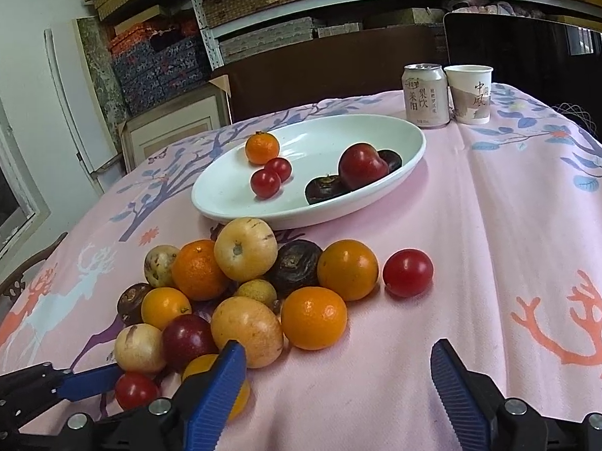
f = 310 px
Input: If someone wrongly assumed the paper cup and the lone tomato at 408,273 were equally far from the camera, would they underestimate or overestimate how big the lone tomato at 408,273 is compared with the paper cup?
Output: Overestimate.
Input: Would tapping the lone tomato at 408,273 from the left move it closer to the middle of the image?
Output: No.
